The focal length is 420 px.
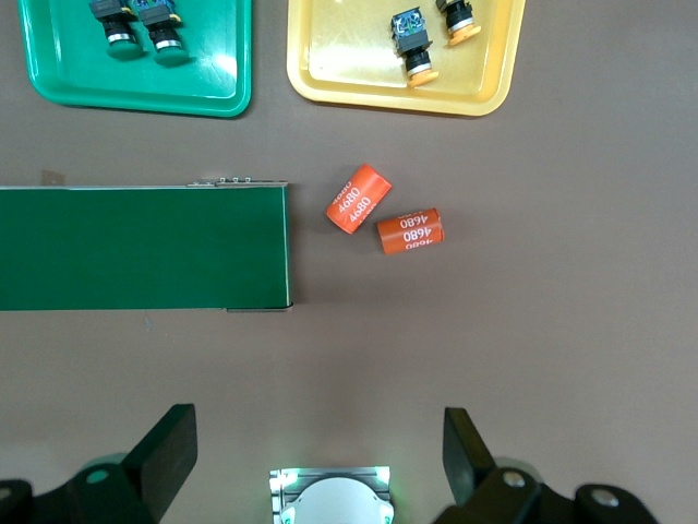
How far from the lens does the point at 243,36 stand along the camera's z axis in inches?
19.05

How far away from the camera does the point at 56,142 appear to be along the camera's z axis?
1.727 feet

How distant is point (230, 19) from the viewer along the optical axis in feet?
1.615

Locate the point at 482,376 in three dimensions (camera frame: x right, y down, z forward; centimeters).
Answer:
(20.1, 17.3, 64.9)

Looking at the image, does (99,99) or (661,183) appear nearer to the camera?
(99,99)

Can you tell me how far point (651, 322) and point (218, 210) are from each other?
642mm

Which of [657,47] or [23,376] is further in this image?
[23,376]

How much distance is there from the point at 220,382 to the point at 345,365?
190 millimetres

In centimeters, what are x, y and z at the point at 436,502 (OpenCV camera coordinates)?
(14.6, 41.1, 72.1)

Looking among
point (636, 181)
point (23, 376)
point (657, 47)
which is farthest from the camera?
point (23, 376)

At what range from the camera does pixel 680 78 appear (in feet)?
1.738

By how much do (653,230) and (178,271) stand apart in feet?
2.107

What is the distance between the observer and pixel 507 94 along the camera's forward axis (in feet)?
1.733

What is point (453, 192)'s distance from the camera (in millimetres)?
564

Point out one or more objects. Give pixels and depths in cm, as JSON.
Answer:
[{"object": "green button", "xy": [115, 21], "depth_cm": 46.6}, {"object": "green tray", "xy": [64, 83], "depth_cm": 50.4}, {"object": "yellow button", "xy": [416, 44], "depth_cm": 48.1}]

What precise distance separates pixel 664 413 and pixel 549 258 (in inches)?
13.87

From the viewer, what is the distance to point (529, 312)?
620mm

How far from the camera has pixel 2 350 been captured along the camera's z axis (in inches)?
23.92
